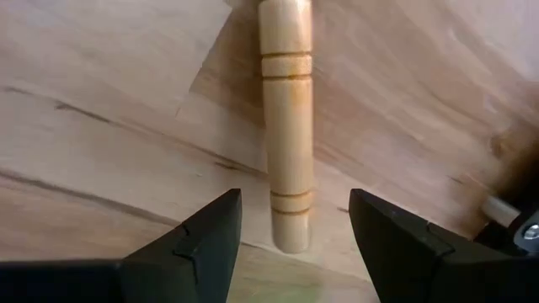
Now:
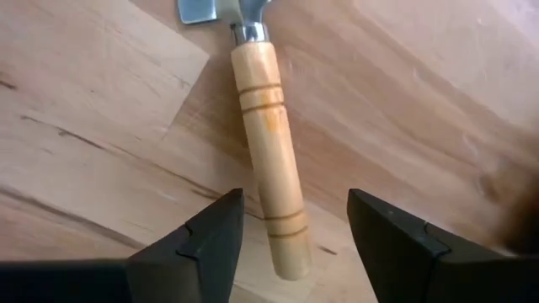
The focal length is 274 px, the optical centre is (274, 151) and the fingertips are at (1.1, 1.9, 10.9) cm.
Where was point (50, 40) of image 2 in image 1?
out of view
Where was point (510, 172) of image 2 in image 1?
[519, 130]
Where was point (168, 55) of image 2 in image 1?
[182, 8]
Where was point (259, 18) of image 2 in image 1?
out of view
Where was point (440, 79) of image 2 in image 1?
[474, 37]
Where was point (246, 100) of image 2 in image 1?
[270, 66]
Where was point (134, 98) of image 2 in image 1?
[142, 63]
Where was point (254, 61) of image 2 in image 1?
[286, 21]
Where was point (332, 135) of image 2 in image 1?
[358, 99]
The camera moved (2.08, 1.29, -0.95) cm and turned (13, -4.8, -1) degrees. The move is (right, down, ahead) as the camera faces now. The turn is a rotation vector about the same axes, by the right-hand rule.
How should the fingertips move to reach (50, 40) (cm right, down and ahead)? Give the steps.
In image 1: out of view, so can't triangulate
Estimated depth ≈ 10.5 cm
Right of the camera = (x - centre x) · depth / focal length = (50 - 274) · 10.5 / 274 = -8.6 cm
Down from the camera = (y - centre y) · depth / focal length = (40 - 151) · 10.5 / 274 = -4.3 cm
Offset = (right, down, depth) - fingertips = (-8.6, -4.3, 10.5) - (1.1, 1.9, 10.9) = (-9.7, -6.2, -0.4) cm
Between the fingers? no
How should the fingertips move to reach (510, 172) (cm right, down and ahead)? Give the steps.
In image 1: (519, 130)
Lens distortion: small
Corrected for the turn = (519, 130) rotated by (-13, 4.8, 1) degrees = (567, 198)
Disparity in x = 567 - 510 = 57 px
Pixels from centre = 567 - 274 = 293 px
Depth = (focal length · move right - pixels from centre · move ahead) / disparity = (274 · 2.08 - 293 · (-0.95)) / 57 = (569.92 - (-278.35)) / 57 = 848.27 / 57 = 14.9 cm
Right of the camera ≈ 13.0 cm
Down from the camera ≈ 1.1 cm
Offset = (right, down, depth) - fingertips = (13.0, 1.1, 14.9) - (1.1, 1.9, 10.9) = (11.9, -0.8, 4.0) cm
Between the fingers? no
